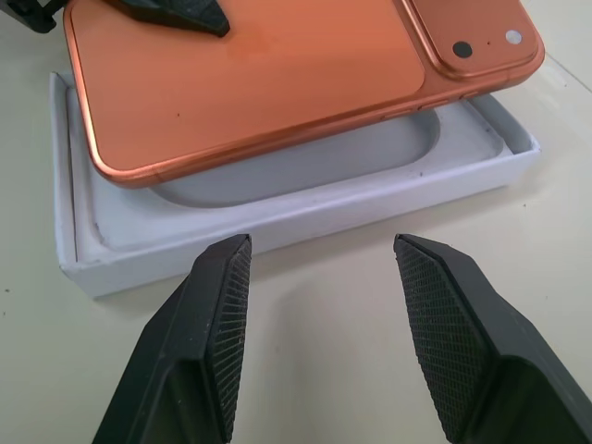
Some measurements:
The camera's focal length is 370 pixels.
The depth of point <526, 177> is 6.5 in.
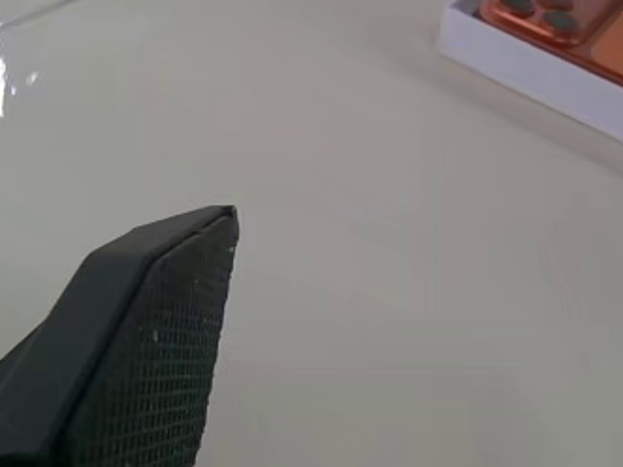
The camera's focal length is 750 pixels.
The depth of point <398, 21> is 11.8 in.
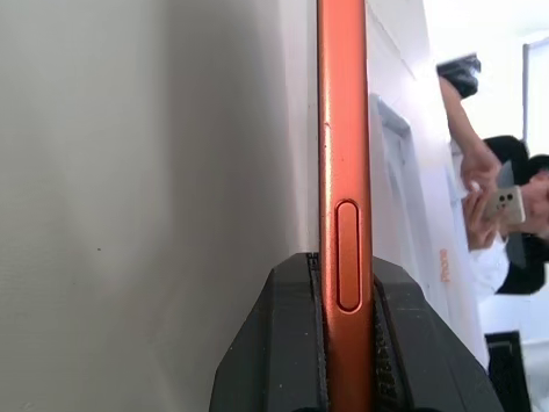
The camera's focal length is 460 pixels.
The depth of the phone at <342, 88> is 3.3 in.
